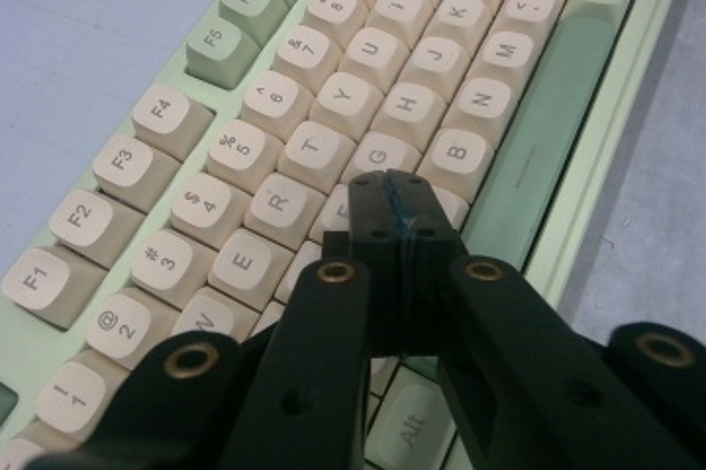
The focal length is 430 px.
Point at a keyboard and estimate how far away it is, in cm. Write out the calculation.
Pixel: (242, 147)
Edges: (12, 267), (642, 74)
Span in pixels = √((642 − 12)² + (267 − 74)²) = 659 px
Real span ≈ 18.6 cm
Depth = focal length × real span / span in pixels = 430 × 18.6 / 659 = 12.1 cm
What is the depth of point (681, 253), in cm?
12.6
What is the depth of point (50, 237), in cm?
12.1
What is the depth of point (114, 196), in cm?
12.2
